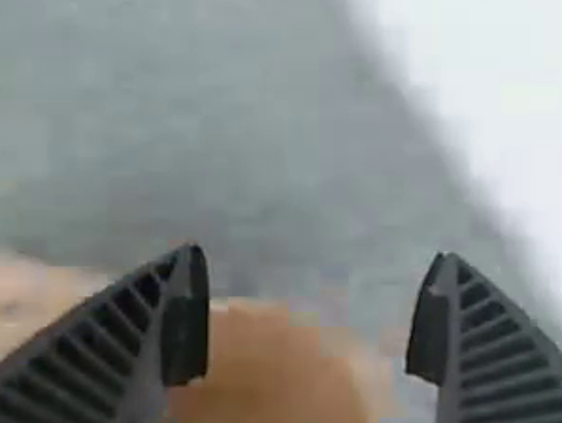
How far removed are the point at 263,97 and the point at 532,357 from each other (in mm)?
424

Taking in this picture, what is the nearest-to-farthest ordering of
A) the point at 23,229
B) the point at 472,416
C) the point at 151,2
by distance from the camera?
the point at 472,416 < the point at 23,229 < the point at 151,2

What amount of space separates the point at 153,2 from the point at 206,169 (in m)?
0.127

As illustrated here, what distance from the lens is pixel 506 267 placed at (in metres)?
0.515

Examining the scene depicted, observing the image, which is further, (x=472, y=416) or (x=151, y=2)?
(x=151, y=2)

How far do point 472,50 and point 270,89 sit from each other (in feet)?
0.452

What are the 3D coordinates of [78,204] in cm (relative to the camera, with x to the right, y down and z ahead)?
(-10.2, -0.3, 43.1)

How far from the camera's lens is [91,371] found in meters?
0.102

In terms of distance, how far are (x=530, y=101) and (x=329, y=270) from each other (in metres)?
0.173

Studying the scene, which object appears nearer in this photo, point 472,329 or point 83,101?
point 472,329

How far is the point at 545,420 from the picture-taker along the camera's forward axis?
0.093 metres

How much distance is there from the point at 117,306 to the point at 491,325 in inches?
1.90

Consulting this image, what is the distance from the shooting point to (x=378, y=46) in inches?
22.90

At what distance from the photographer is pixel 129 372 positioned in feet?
0.341

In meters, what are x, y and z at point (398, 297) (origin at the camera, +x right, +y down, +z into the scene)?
(0.064, 0.046, 0.474)

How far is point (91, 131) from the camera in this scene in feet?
1.499

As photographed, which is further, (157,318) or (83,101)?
(83,101)

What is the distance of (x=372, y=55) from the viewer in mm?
574

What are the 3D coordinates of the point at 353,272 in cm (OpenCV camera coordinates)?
(4.0, 3.3, 47.1)

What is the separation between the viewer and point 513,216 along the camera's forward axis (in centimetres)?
54.0

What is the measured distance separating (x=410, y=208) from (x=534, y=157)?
0.293ft

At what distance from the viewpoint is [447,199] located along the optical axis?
526 mm

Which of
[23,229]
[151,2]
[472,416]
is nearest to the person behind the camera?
[472,416]
